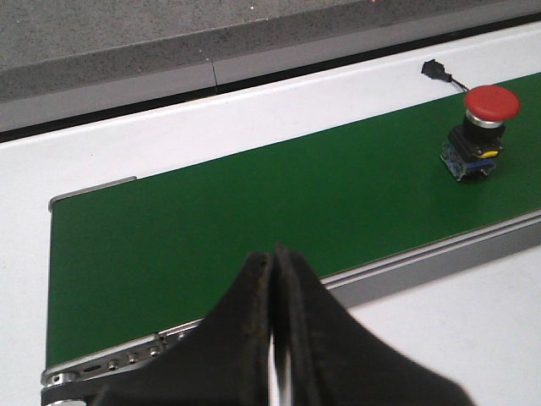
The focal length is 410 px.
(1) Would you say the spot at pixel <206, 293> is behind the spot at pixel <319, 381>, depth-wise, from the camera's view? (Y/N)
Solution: Y
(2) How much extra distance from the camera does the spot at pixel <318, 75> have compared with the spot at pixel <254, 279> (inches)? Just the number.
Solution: 18.8
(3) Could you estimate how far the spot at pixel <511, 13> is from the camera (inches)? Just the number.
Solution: 24.4
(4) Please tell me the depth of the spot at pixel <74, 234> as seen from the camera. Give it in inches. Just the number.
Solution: 13.7
